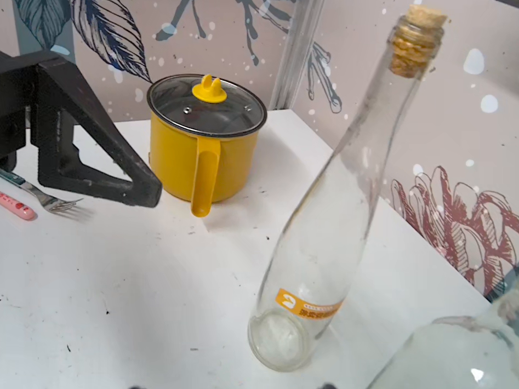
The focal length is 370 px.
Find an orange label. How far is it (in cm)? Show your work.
Location: (305, 310)
Edge pixels: (275, 300), (336, 312)
Apparent size = √((336 - 275)² + (312 - 300)²) = 62 px
True size ≈ 5.3 cm
Depth = focal length · true size / apparent size = 370 · 5.3 / 62 = 31.6 cm
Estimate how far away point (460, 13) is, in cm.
54.2
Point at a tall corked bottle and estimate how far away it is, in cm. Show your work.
Location: (319, 246)
Edge pixels: (274, 369), (407, 12)
Apparent size = √((407 - 274)² + (369 - 12)²) = 381 px
True size ≈ 31.9 cm
Depth = focal length · true size / apparent size = 370 · 31.9 / 381 = 31.0 cm
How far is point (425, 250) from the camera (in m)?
0.580
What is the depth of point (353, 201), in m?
0.269
